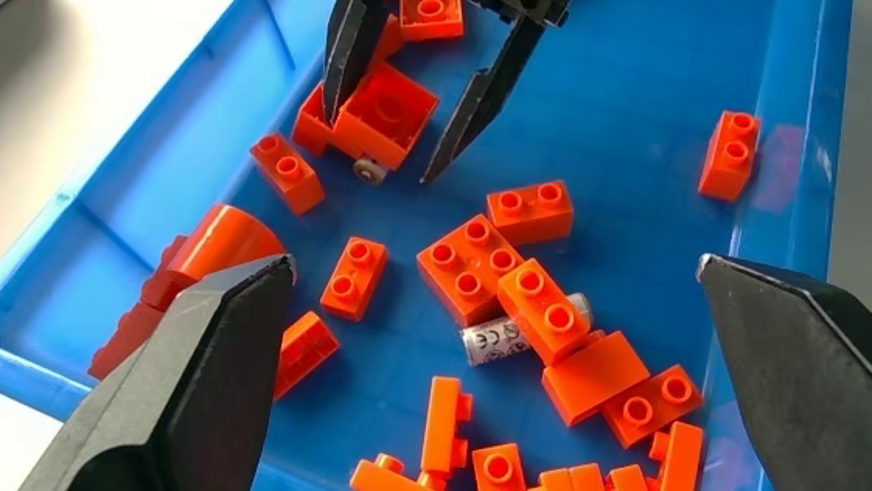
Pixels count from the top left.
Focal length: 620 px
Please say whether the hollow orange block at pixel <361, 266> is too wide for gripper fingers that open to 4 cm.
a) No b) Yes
a

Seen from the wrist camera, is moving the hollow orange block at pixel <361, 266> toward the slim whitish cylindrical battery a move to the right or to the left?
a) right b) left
a

